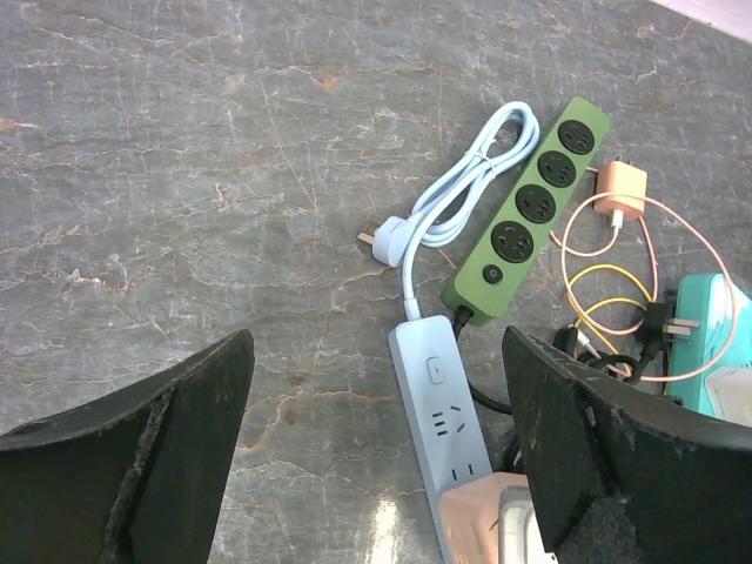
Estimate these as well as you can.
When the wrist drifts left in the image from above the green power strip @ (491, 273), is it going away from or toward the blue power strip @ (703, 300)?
away from
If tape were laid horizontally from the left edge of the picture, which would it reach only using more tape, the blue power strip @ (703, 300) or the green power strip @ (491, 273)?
the blue power strip
